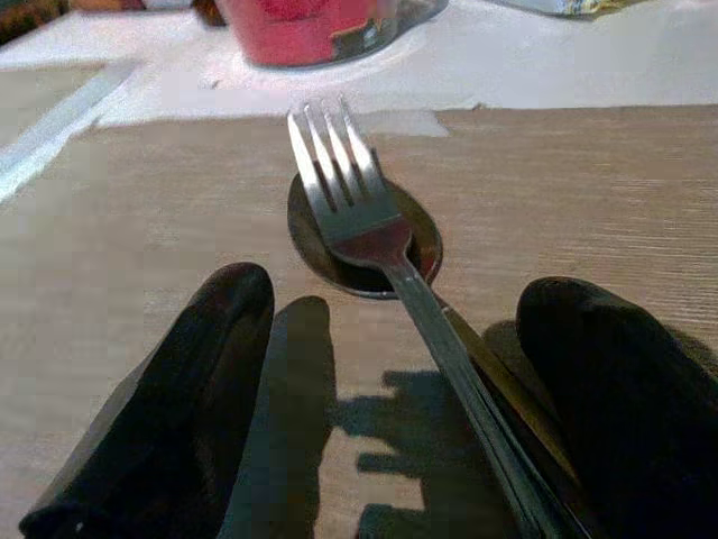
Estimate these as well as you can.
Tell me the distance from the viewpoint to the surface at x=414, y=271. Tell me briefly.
The surface at x=414, y=271 lies at roughly 119 millimetres from the camera.
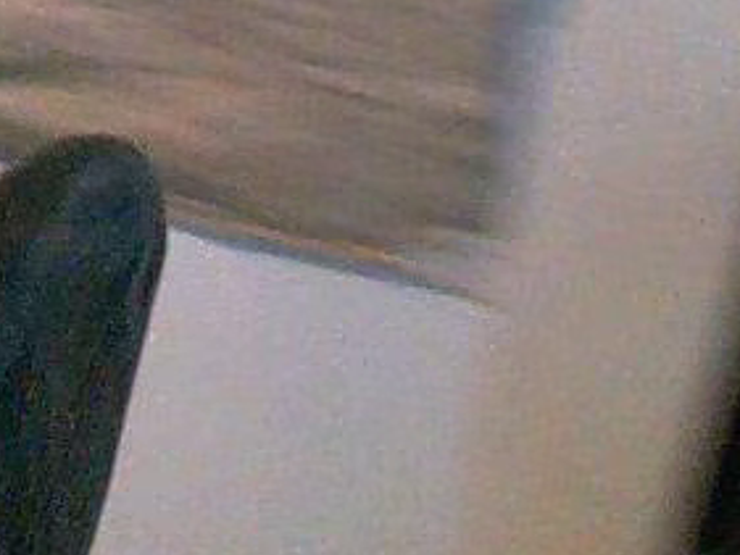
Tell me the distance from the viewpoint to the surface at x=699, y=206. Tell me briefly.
The surface at x=699, y=206 lies at roughly 411 millimetres from the camera.
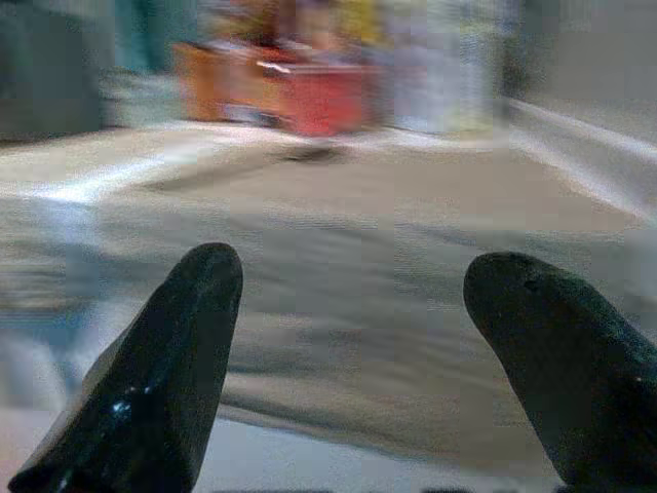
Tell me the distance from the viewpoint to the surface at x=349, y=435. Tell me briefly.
The surface at x=349, y=435 lies at roughly 314 millimetres from the camera.
